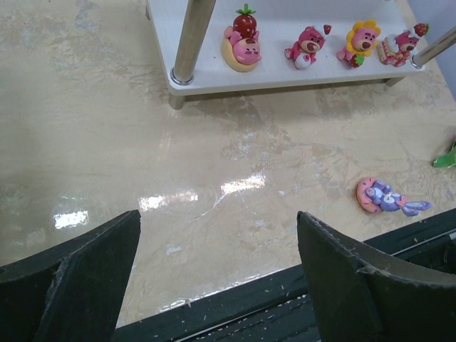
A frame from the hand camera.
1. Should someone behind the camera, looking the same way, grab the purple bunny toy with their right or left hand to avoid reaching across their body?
right
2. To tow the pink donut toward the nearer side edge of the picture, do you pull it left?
no
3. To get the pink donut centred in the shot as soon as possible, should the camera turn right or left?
right
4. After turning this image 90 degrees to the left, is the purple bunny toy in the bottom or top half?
top
